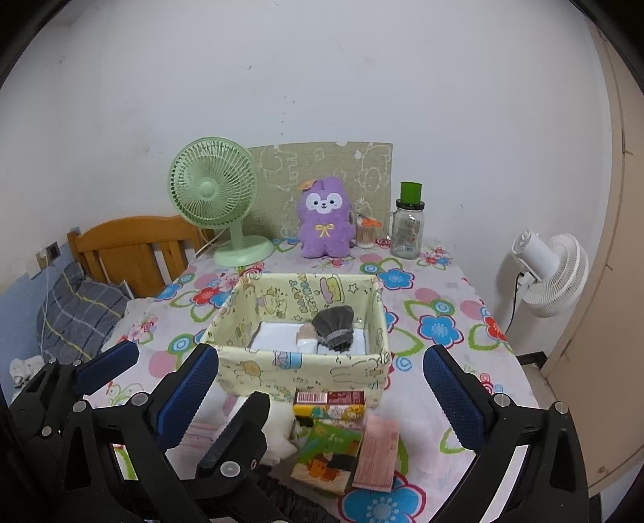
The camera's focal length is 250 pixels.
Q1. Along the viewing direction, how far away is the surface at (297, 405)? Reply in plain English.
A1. Looking through the camera, the surface at (297, 405) is about 223 mm away.

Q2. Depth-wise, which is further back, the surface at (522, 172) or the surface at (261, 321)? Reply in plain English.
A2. Comparing the surface at (522, 172) with the surface at (261, 321), the object at greater depth is the surface at (522, 172).

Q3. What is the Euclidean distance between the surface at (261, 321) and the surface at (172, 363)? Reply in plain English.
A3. The Euclidean distance from the surface at (261, 321) to the surface at (172, 363) measures 168 mm.

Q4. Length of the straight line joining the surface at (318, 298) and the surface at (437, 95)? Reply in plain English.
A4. The actual distance between the surface at (318, 298) and the surface at (437, 95) is close to 641 mm.

